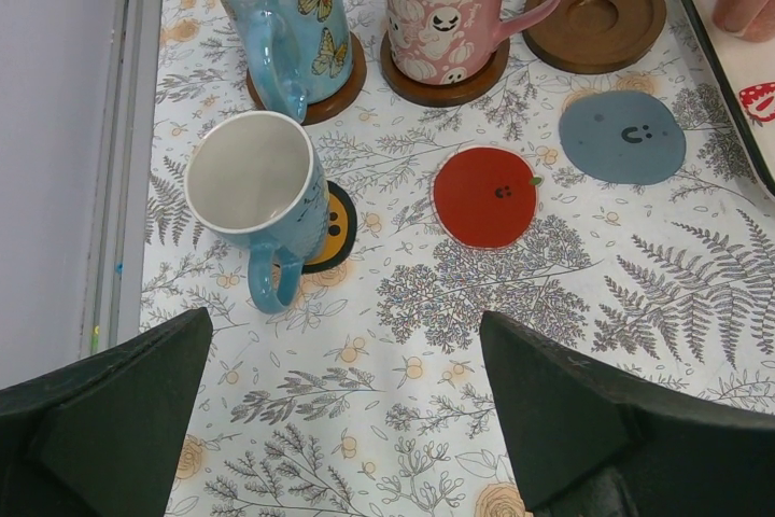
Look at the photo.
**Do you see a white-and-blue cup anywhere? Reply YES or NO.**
YES

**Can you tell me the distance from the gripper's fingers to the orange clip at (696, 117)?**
This image doesn't seem to have an orange clip in it.

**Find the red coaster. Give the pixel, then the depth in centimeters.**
(484, 196), 35.5 cm

